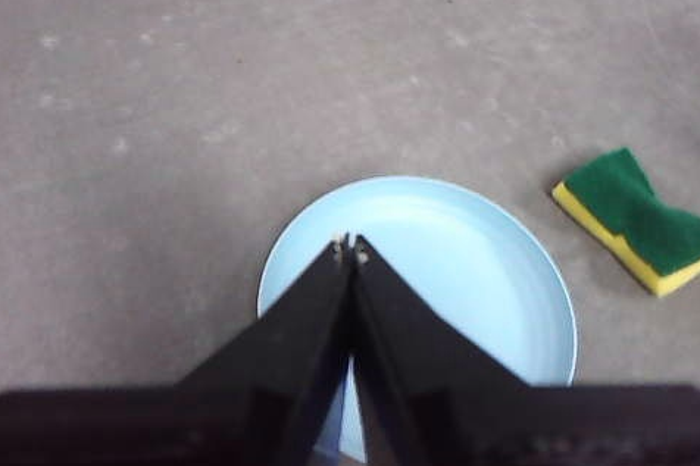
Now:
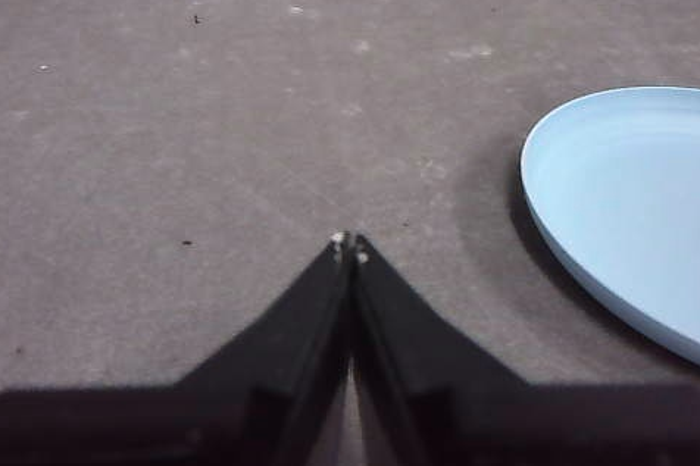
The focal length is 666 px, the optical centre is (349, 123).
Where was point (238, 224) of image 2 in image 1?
hidden
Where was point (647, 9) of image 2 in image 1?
[371, 33]
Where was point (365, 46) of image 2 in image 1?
[123, 144]
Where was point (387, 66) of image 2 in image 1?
[146, 170]
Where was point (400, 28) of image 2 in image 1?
[154, 108]
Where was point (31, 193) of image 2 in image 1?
out of view
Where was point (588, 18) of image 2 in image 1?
[322, 57]
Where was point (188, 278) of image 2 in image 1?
out of view
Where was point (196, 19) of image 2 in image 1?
out of view
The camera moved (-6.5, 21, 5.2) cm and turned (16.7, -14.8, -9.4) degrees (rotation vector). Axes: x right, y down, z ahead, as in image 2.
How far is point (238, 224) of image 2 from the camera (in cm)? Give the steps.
Same point in image 1: hidden, so can't triangulate
Depth ≈ 31.4 cm
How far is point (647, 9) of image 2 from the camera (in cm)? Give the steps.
Same point in image 1: (371, 33)
Lens distortion: small
Without the rotation = (371, 33) rotated by (-16.7, 14.8, 9.4) degrees = (549, 249)
Disparity in y = 249 - 9 = 240 px
Pixels from centre = 249 - 123 = 126 px
Depth = (focal length · move down - pixels from centre · move ahead) / disparity = (666 · 21 - 126 · 5.2) / 240 = (13986 - 655.2) / 240 = 13330.8 / 240 = 55.5 cm
